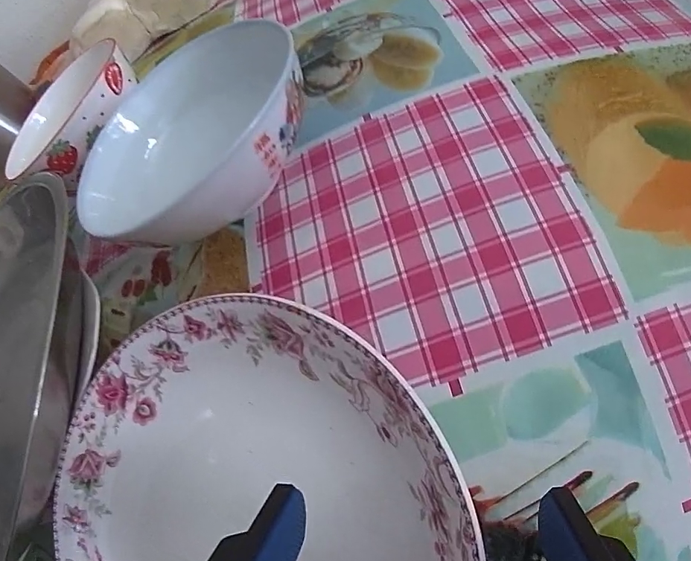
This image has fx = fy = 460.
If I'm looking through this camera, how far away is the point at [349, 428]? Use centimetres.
Approximately 13.7 centimetres
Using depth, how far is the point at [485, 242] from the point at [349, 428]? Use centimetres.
Approximately 7.8 centimetres
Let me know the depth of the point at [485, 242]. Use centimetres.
Approximately 15.3 centimetres
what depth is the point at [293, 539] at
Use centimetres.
Approximately 9.6 centimetres
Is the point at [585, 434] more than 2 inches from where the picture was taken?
Yes
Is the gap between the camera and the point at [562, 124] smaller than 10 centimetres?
No
